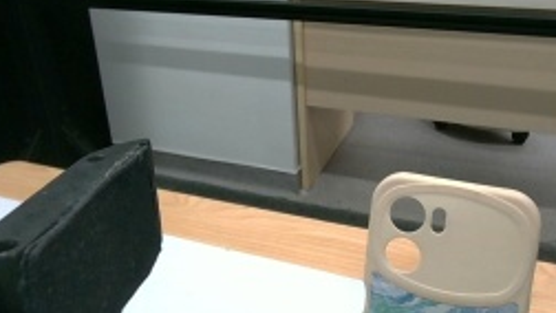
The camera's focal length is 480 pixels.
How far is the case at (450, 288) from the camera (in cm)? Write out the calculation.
Physical span ~ 8.0 cm
Opposite edges: (364, 279), (530, 298)
Span in pixels = sqrt((530 - 364)**2 + (298 - 279)**2) = 167 px
Distance from the camera = focal length * physical span / span in pixels = 480 * 8.0 / 167 = 23.0 cm
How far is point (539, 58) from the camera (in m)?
1.290
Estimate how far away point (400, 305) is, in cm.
24.4
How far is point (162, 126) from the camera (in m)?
1.784
